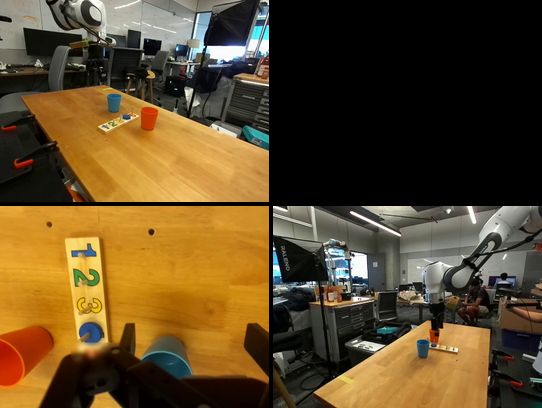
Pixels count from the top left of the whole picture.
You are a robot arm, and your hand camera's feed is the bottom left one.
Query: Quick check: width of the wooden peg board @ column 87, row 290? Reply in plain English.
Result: The wooden peg board @ column 87, row 290 is approximately 5.7 cm in width.
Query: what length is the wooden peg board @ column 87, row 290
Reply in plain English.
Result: The longest measurement of the wooden peg board @ column 87, row 290 is around 16.7 cm.
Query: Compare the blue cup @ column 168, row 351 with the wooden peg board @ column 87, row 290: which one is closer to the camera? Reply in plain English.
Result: Comparing the blue cup @ column 168, row 351 with the wooden peg board @ column 87, row 290, the nearer to the camera is the blue cup.
